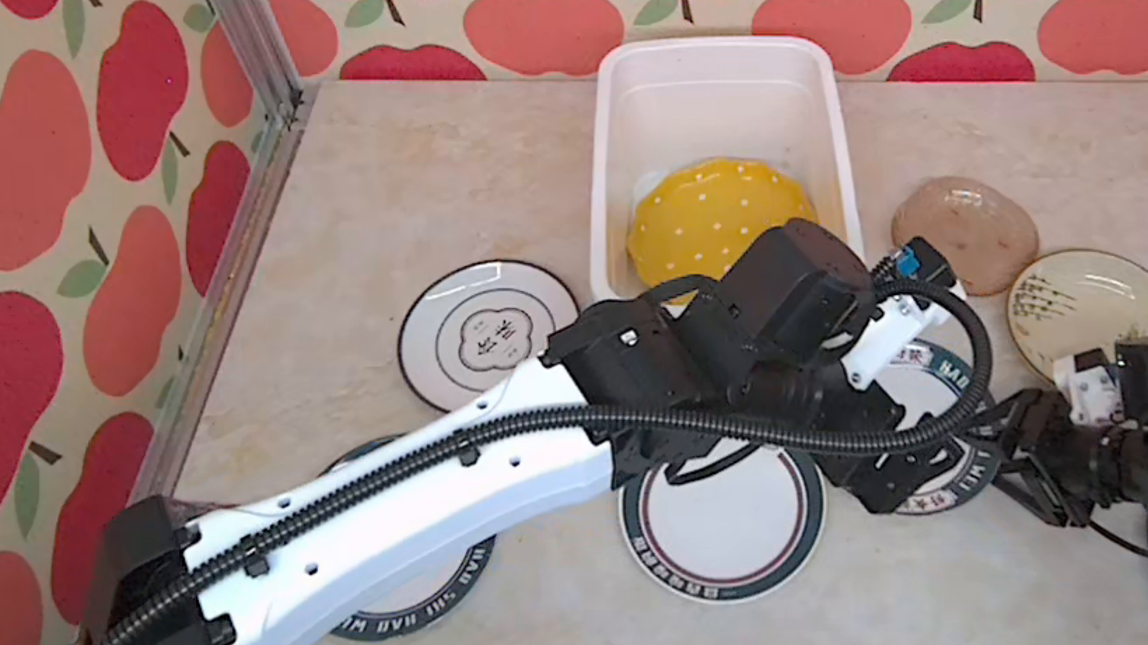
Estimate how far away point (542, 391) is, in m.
0.489
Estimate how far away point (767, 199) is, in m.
1.096
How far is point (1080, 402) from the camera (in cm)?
86.5
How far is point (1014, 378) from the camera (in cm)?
98.2
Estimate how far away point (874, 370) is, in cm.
61.2
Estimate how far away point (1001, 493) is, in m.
0.905
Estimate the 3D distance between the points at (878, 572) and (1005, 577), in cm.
11.0
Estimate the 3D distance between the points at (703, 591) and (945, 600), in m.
0.205
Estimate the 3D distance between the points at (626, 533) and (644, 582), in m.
0.044
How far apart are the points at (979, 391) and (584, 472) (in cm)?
19.7
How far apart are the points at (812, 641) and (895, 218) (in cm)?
43.7
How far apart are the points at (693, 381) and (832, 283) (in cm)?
8.7
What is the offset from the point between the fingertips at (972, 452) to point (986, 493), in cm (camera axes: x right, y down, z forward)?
0.9, 3.2, -1.4
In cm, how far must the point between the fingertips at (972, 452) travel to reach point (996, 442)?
8.5
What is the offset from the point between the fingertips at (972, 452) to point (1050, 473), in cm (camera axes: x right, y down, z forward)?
3.8, -0.8, -9.8
